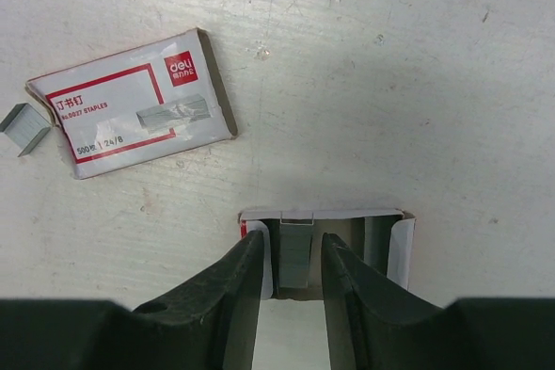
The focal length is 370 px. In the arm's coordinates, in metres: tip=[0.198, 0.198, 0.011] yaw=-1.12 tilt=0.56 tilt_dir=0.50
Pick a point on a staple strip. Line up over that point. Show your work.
Staple strip: pixel (296, 265)
Spot straight below the gripper: (291, 240)
Offset right in the picture ≈ 0.002 m
Offset up in the picture ≈ -0.012 m
Picture right, in the arm's axes = (cos(yaw), sin(yaw)) = (cos(-1.12), sin(-1.12)) = (0.436, -0.900)
Picture up, in the arm's axes = (-sin(yaw), cos(yaw)) = (0.900, 0.436)
Move = offset right × picture right + offset up × picture up = 0.002 × (0.436, -0.900) + (-0.012) × (0.900, 0.436) = (-0.010, -0.007) m
Target = tip + move = (0.198, 0.198) + (-0.010, -0.007) = (0.188, 0.191) m
Distance to move = √((-0.010)² + (-0.007)²) = 0.012 m
Lined up before the move (within 0.02 m)? 0.012 < 0.02, so yes
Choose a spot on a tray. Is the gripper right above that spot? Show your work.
Tray: pixel (381, 247)
Spot straight below the gripper: (291, 240)
Offset right in the picture ≈ 0.036 m
Offset up in the picture ≈ -0.003 m
Picture right, in the arm's axes = (cos(yaw), sin(yaw)) = (cos(-1.12), sin(-1.12)) = (0.436, -0.900)
Picture up, in the arm's axes = (-sin(yaw), cos(yaw)) = (0.900, 0.436)
Move = offset right × picture right + offset up × picture up = 0.036 × (0.436, -0.900) + (-0.003) × (0.900, 0.436) = (0.013, -0.034) m
Target = tip + move = (0.198, 0.198) + (0.013, -0.034) = (0.211, 0.164) m
Distance to move = √(0.013² + (-0.034)²) = 0.036 m
Lined up (within 0.02 m)? 0.036 ≥ 0.02, so no
